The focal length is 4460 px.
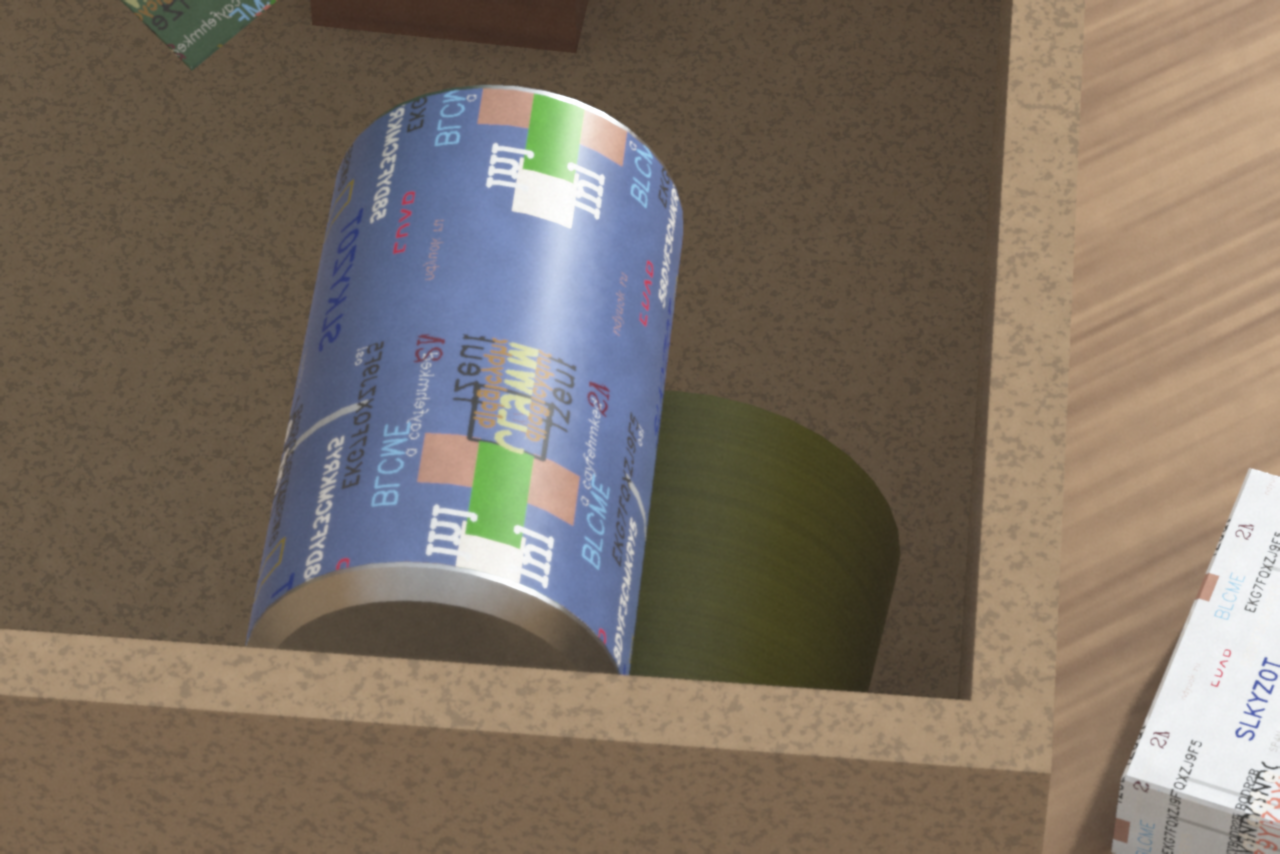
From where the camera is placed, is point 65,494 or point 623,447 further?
point 65,494

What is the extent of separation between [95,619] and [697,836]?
246mm

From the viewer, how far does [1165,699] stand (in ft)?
2.889

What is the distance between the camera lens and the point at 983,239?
3.260 feet

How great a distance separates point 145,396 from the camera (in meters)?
0.964

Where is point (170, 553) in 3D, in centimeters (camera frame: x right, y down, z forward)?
(-9.8, 2.7, 93.5)

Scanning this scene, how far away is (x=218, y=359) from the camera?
0.971 meters

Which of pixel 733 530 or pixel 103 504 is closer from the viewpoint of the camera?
pixel 733 530

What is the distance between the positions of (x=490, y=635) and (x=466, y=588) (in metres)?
0.010

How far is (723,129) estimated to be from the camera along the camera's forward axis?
101.6 cm

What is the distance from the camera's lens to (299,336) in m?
0.975

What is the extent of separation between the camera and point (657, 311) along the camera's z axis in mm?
810

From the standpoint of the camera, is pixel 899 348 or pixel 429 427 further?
pixel 899 348

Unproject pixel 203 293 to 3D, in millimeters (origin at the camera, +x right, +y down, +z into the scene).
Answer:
(-96, -29, 984)

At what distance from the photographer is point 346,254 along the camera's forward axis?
80.5 centimetres

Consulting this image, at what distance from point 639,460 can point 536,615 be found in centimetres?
5.1

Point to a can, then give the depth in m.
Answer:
[478, 391], 0.769 m

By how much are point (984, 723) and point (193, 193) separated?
1.173 feet
